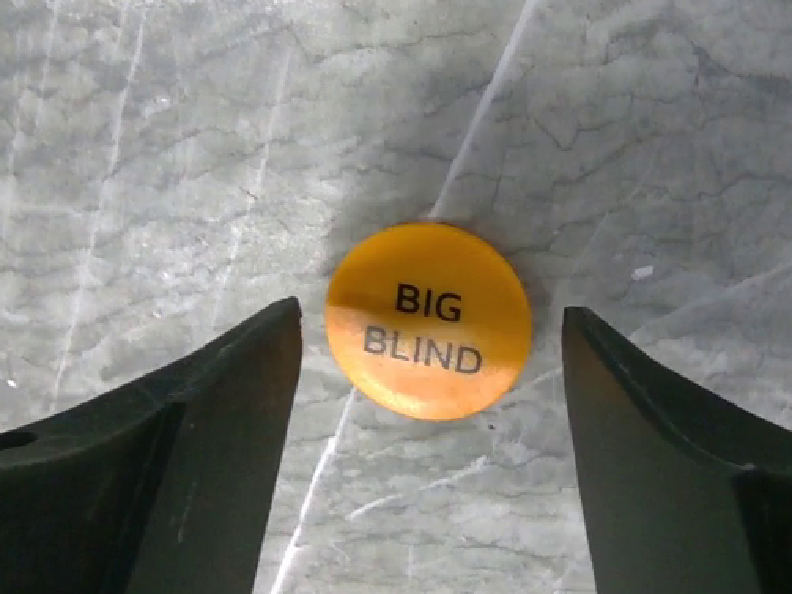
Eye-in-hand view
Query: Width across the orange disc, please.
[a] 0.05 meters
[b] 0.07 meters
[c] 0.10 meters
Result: a
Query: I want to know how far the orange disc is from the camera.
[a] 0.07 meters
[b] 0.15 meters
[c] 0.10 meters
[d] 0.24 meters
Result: b
